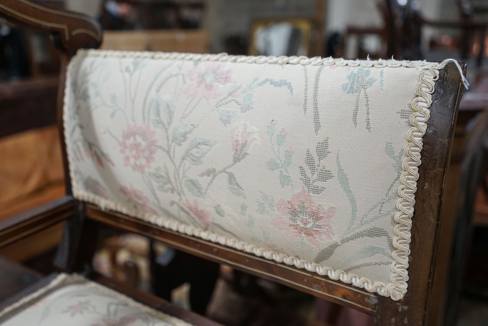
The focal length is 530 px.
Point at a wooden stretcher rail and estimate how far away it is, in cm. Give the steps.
Pixel: (243, 262)
Edge pixels: (85, 208), (375, 304)
Apparent span = sqrt((375 - 85)^2 + (304 - 208)^2) = 305 px
True span: about 38.0 cm
Depth = focal length * true span / apparent span = 530 * 38.0 / 305 = 66.0 cm
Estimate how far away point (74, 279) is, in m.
0.801
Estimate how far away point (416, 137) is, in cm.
50.1
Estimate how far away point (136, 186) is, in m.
0.716
